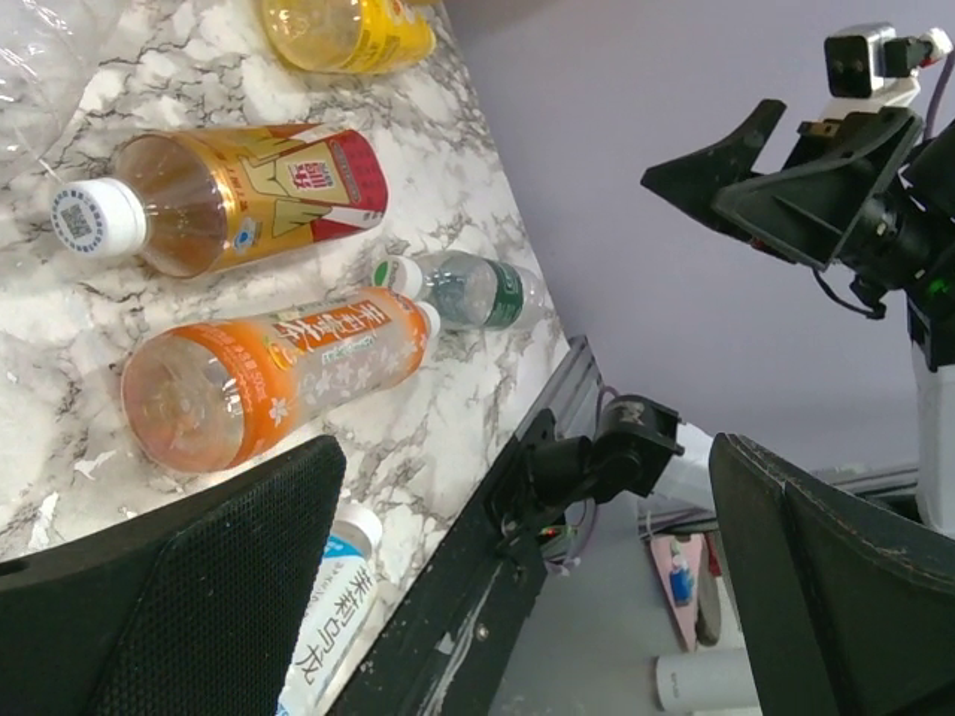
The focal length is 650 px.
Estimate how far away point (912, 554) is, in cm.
7.9
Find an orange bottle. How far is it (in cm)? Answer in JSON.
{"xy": [230, 381], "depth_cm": 26.2}
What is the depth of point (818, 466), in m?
0.894
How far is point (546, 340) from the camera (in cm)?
79.4
